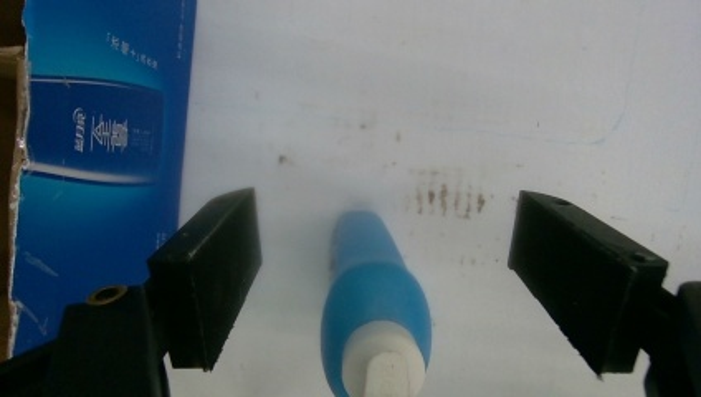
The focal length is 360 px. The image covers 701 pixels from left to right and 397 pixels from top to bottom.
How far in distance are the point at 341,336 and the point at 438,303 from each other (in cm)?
20.3

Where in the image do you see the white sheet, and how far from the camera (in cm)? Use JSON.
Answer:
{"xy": [462, 91], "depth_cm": 30.9}

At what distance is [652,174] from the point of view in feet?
1.056

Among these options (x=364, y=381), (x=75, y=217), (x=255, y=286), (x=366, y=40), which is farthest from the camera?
(x=255, y=286)

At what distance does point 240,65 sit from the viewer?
300 mm

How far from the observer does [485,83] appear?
309 mm

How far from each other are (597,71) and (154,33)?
354 millimetres

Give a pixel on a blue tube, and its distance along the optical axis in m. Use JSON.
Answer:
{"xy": [376, 301], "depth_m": 0.155}

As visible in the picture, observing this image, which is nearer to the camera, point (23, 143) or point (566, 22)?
point (23, 143)

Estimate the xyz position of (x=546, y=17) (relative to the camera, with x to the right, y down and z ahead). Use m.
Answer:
(0.169, -0.155, 0.304)

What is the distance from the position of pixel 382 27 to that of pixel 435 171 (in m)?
0.130

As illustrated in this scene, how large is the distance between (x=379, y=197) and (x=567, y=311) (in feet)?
0.778

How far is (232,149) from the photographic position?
308mm

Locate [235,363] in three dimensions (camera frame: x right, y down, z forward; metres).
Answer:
(-0.106, 0.154, 0.332)

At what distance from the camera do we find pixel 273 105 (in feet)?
1.000

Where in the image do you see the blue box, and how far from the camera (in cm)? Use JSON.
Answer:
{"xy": [100, 156], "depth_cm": 19.7}

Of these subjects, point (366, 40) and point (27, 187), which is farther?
point (366, 40)

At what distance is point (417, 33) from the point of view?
0.991 feet

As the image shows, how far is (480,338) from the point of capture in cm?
33.6

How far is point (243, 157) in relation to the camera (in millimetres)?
309
